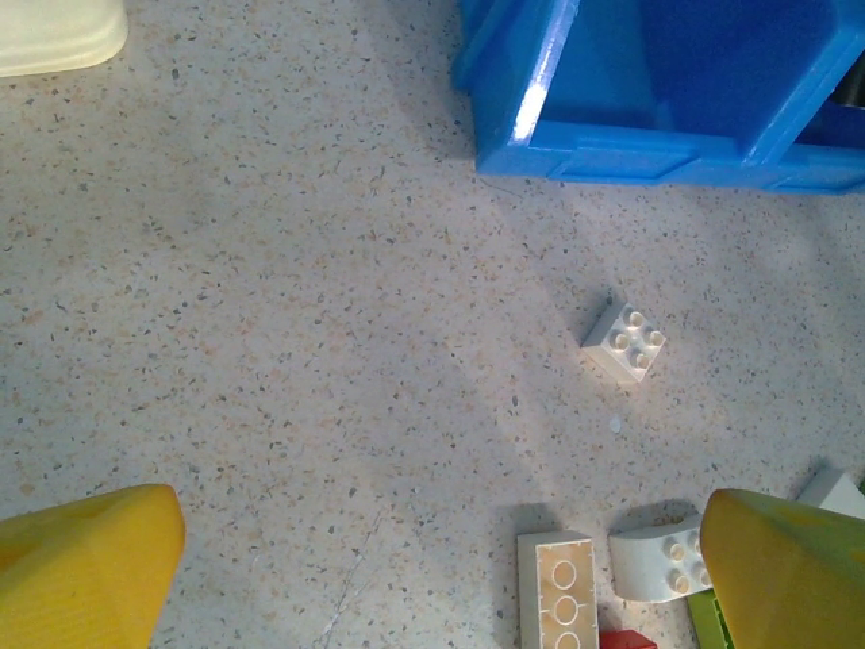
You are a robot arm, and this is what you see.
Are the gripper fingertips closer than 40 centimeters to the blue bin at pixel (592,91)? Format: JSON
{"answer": true}

